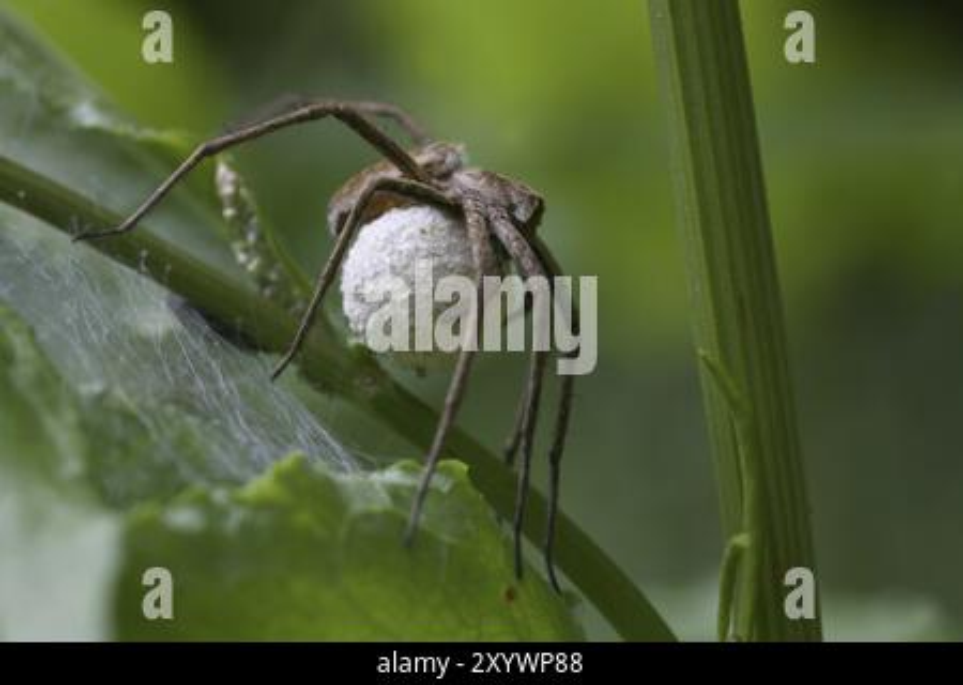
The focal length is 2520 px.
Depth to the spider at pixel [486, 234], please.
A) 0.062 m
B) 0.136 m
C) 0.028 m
B) 0.136 m
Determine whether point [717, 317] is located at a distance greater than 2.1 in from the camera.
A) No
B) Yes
B) Yes
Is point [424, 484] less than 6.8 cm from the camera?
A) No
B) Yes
A) No
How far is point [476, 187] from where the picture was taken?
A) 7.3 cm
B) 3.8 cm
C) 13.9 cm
C) 13.9 cm
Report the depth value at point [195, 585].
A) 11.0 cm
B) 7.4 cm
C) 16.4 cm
A) 11.0 cm
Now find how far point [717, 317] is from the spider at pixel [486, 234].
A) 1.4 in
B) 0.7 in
B) 0.7 in
